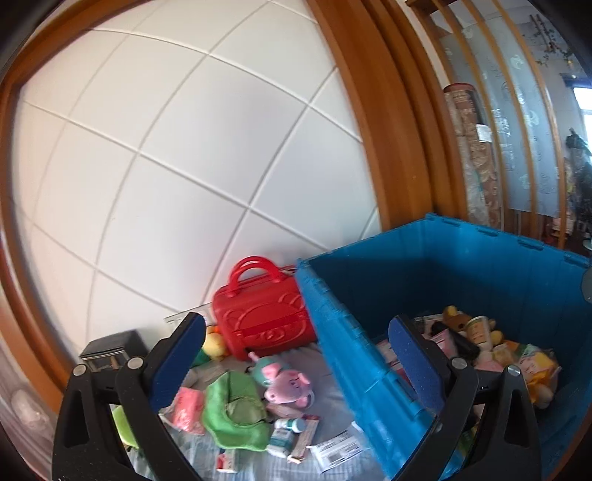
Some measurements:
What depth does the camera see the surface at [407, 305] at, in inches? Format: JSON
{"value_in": 23}
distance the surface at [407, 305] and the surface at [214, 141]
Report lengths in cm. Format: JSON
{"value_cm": 76}
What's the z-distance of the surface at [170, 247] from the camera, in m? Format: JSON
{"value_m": 0.64}
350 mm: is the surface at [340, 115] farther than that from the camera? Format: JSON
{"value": true}
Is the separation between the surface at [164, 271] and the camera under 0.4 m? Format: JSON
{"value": false}
